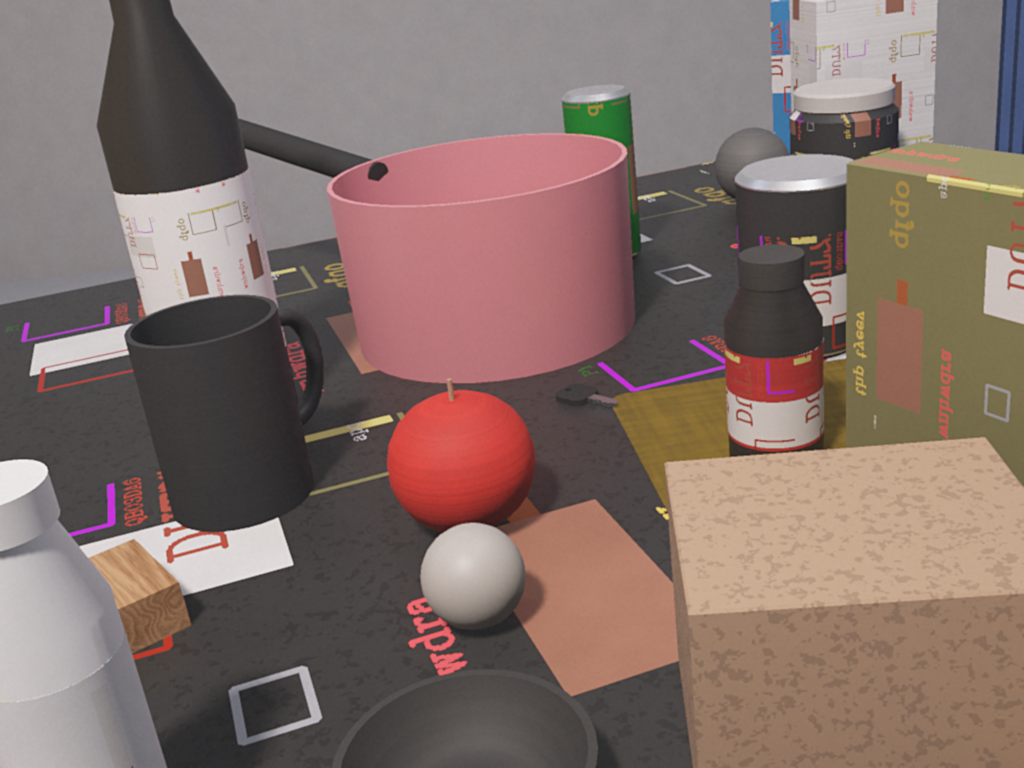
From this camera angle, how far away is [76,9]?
11.039 ft

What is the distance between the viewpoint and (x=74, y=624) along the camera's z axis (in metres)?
0.308

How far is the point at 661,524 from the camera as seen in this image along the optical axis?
51.0 centimetres

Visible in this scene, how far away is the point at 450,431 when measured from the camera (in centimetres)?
49.1

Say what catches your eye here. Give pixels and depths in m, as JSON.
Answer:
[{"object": "bottle", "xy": [774, 356], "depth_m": 0.510}, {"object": "ball", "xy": [473, 576], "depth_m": 0.428}]

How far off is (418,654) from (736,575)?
0.556 feet

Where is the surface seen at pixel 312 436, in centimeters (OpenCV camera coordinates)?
(-11.7, 3.1, 64.6)

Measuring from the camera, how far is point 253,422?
0.537 m

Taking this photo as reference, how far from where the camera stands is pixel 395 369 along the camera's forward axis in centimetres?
71.4

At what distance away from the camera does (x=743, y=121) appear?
11.377 ft

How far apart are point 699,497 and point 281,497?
10.52 inches

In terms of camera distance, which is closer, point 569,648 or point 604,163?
point 569,648

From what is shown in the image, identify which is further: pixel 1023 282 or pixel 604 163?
pixel 604 163

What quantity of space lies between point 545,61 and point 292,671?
10.404 feet

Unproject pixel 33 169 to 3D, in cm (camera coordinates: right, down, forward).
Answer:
(-154.5, -69.3, 356.1)

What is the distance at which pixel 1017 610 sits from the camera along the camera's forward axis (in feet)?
0.975

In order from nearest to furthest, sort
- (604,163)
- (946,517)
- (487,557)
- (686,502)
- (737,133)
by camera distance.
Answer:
(946,517), (686,502), (487,557), (604,163), (737,133)

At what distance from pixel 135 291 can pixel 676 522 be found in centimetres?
74.5
